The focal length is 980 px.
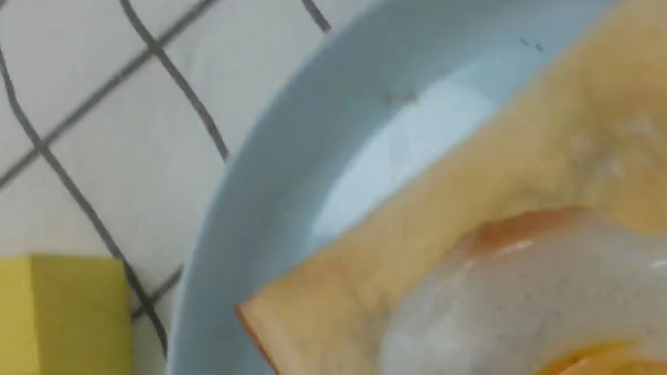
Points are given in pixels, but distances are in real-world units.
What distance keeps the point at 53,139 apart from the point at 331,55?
9.0 cm

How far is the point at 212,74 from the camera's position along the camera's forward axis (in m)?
0.261

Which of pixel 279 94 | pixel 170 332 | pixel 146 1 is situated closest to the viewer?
pixel 279 94

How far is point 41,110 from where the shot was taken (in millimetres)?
283

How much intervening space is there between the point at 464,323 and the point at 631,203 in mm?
82

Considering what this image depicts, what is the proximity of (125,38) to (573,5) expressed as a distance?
12.2 centimetres

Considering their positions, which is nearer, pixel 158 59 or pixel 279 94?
pixel 279 94

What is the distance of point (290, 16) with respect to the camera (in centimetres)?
25.4

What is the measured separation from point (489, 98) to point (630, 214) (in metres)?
0.050

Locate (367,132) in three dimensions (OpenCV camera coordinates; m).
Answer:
(0.008, -0.013, 0.236)

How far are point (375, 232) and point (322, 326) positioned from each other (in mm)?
24

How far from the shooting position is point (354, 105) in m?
0.236

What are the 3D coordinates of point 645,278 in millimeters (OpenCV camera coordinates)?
(38, 11, 117)

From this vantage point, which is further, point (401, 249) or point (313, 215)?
point (313, 215)

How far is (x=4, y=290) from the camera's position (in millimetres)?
232

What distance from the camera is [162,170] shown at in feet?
0.862

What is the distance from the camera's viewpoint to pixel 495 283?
0.121 meters

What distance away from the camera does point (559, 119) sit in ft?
0.656

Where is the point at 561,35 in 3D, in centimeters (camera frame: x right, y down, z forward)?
(5.1, -3.4, 21.9)

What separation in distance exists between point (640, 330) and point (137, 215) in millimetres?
171

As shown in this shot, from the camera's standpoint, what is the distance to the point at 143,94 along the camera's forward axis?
0.885 ft

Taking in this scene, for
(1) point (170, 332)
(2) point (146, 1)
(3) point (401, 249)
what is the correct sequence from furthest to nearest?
1. (2) point (146, 1)
2. (1) point (170, 332)
3. (3) point (401, 249)
